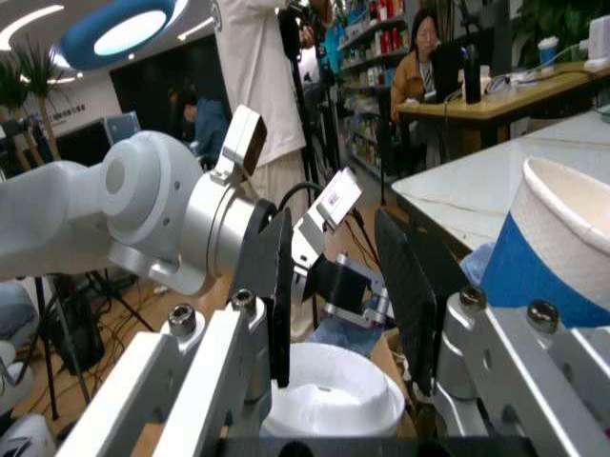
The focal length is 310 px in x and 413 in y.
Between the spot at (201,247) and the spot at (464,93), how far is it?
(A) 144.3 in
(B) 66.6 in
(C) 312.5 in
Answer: (B) 66.6 in
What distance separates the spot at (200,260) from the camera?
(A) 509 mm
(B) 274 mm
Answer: (B) 274 mm
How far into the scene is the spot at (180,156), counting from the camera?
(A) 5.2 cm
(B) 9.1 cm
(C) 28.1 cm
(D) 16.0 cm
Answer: (C) 28.1 cm
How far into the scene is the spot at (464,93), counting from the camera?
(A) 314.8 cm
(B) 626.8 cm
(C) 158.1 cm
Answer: (C) 158.1 cm
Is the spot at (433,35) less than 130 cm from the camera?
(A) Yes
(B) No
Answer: (B) No
